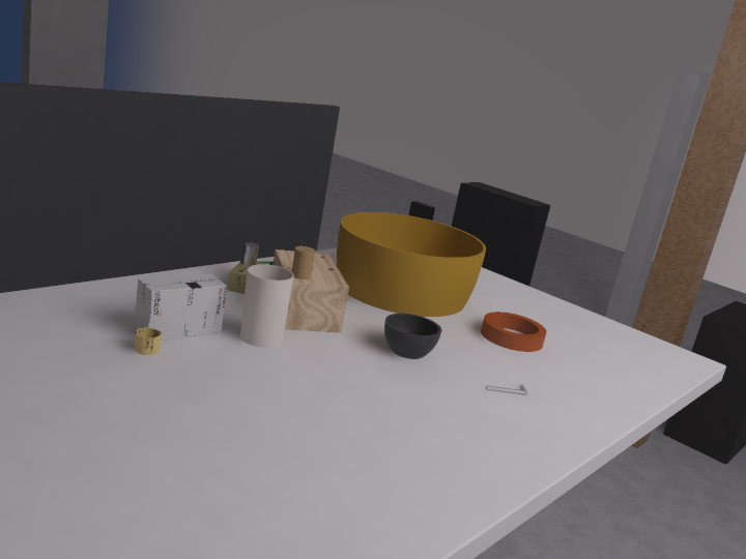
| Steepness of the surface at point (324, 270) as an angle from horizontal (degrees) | 1 |
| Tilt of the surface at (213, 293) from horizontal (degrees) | 90 |
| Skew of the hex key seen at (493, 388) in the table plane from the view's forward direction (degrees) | 82 |
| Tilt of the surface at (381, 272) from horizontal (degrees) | 86 |
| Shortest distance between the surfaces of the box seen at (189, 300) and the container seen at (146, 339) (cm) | 0.6 |
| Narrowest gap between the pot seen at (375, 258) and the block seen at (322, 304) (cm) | 3.8 |
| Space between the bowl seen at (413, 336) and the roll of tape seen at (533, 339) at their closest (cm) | 12.3 |
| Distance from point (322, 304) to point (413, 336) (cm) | 14.3 |
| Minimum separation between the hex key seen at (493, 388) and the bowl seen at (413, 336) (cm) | 9.4 |
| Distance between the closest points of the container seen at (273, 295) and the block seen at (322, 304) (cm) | 1.8 |
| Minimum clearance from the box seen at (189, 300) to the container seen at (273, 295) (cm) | 2.4 |
